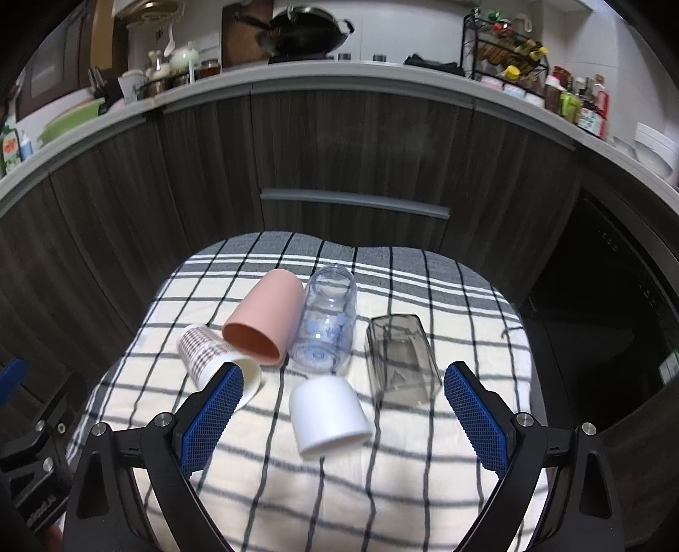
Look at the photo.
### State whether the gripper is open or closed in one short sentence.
The gripper is open.

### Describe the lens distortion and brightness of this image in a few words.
Strong wide-angle curvature, moderate indoor light.

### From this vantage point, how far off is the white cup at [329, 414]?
around 19.4 centimetres

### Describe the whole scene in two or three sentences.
Several cups and clear containers, including a pink one and a white one, lie on a black-and-white checked cloth in a kitchen. Behind them are dark wood-grain cabinets under a pale countertop holding a wok, bottles and other kitchen items. Black gripper fingers with blue pads reach in from the bottom of the view.

